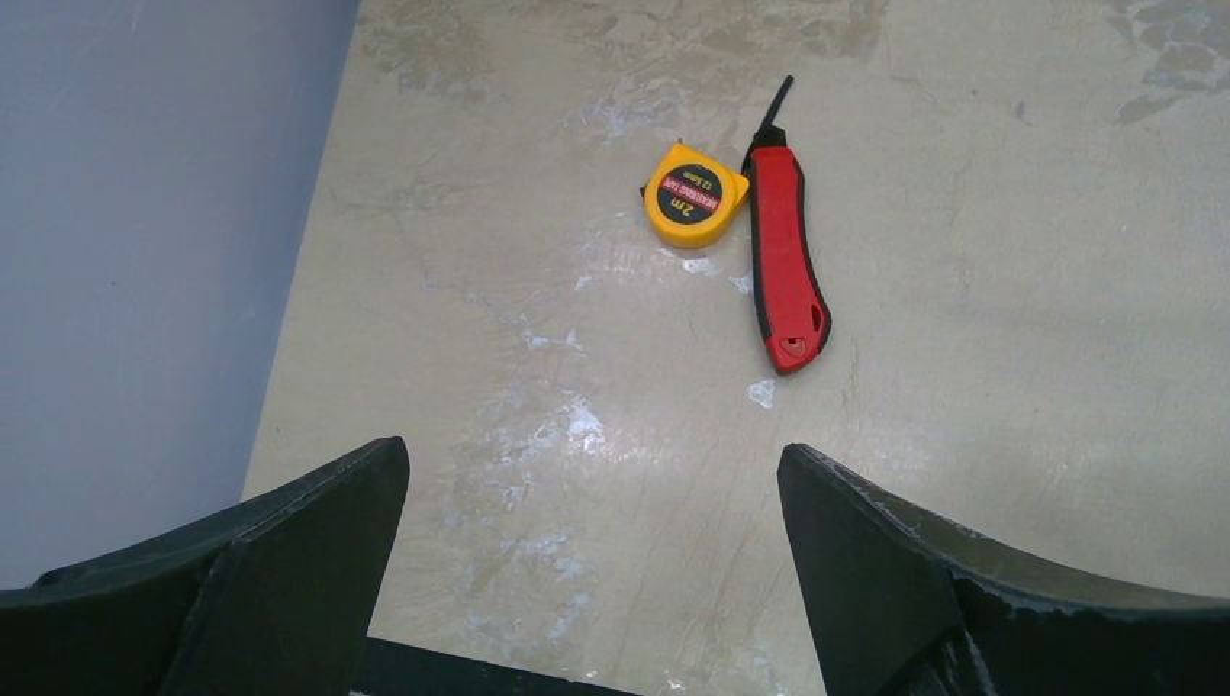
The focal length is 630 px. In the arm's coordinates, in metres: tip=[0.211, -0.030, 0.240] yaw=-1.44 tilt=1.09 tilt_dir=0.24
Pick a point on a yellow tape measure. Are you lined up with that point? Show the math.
Yellow tape measure: at (695, 196)
Going straight down, the gripper lands at: (684, 484)
Gap right in the picture ≈ 0.012 m
Gap up in the picture ≈ 0.172 m
Picture right, in the arm's axes = (cos(yaw), sin(yaw)) = (cos(-1.44), sin(-1.44)) = (0.130, -0.991)
Picture up, in the arm's axes = (-sin(yaw), cos(yaw)) = (0.991, 0.130)
Move = gap right · picture right + gap up · picture up = 0.012 · (0.130, -0.991) + 0.172 · (0.991, 0.130) = (0.172, 0.010) m
New position = tip + move = (0.211, -0.030) + (0.172, 0.010) = (0.383, -0.020) m
Distance to move = √(0.172² + 0.010²) = 0.172 m
Lined up (within 0.02 m)? 0.172 ≥ 0.02, so no
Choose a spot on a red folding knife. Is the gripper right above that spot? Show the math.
Red folding knife: at (786, 261)
Going straight down, the gripper lands at: (684, 484)
Gap right in the picture ≈ 0.064 m
Gap up in the picture ≈ 0.127 m
Picture right, in the arm's axes = (cos(yaw), sin(yaw)) = (cos(-1.44), sin(-1.44)) = (0.130, -0.991)
Picture up, in the arm's axes = (-sin(yaw), cos(yaw)) = (0.991, 0.130)
Move = gap right · picture right + gap up · picture up = 0.064 · (0.130, -0.991) + 0.127 · (0.991, 0.130) = (0.134, -0.047) m
New position = tip + move = (0.211, -0.030) + (0.134, -0.047) = (0.345, -0.077) m
Distance to move = √(0.134² + (-0.047)²) = 0.142 m
Lined up (within 0.02 m)? 0.142 ≥ 0.02, so no
